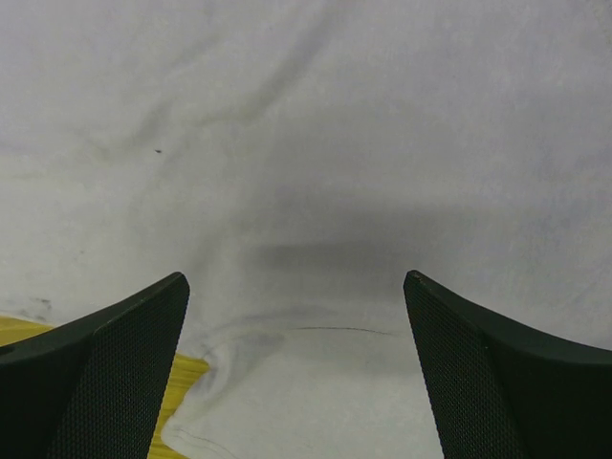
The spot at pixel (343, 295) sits 19.1 cm from the camera.
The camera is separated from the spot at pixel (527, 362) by 6.7 cm.
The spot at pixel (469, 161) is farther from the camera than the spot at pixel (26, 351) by 8.7 cm.
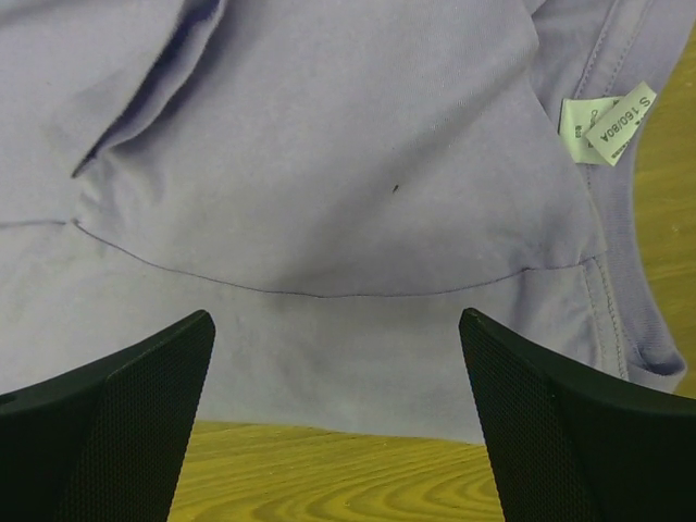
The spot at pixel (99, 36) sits 18.0 cm from the camera.
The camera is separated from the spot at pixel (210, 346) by 14.7 cm.
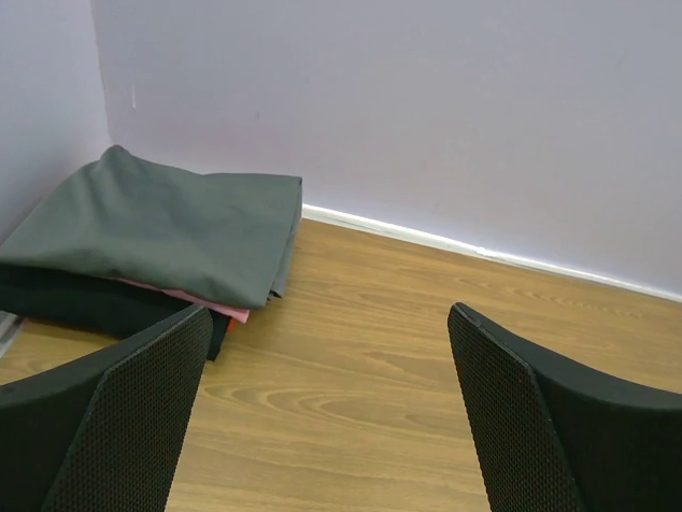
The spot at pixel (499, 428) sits 10.1 cm from the camera.
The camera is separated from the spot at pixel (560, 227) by 69.5 cm.
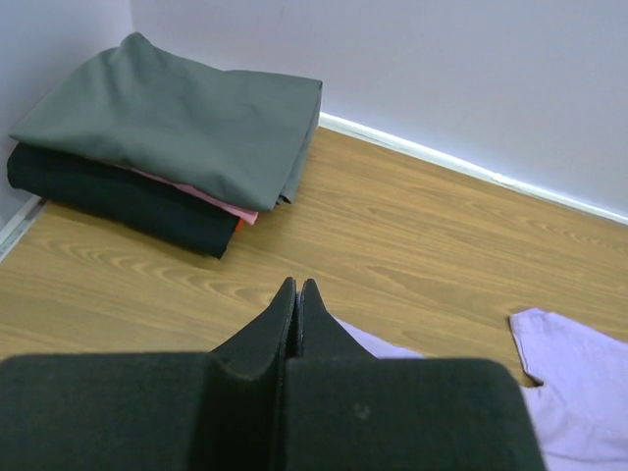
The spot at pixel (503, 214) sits 58.4 cm from the camera.
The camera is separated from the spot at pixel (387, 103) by 59.4 cm.
